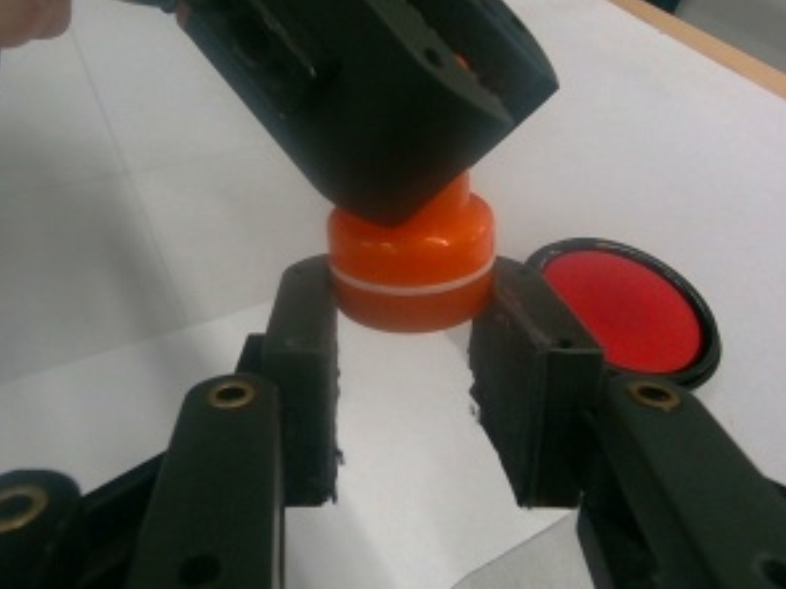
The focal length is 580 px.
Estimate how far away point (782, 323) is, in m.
0.216
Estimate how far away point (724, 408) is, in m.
0.185
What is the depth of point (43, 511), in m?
0.055
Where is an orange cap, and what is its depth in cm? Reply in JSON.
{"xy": [412, 268], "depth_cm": 8.0}
